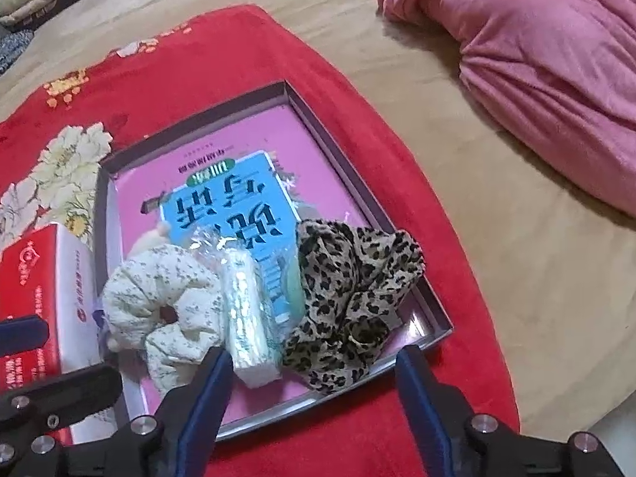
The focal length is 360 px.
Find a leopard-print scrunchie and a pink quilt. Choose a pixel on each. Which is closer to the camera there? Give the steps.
Leopard-print scrunchie: pixel (350, 296), depth: about 19.7 cm
Pink quilt: pixel (586, 43), depth: about 22.3 cm
Compare the depths: 19.7 < 22.3
Closer: leopard-print scrunchie
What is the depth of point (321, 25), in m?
0.502
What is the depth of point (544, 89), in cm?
25.7
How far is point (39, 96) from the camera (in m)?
0.477
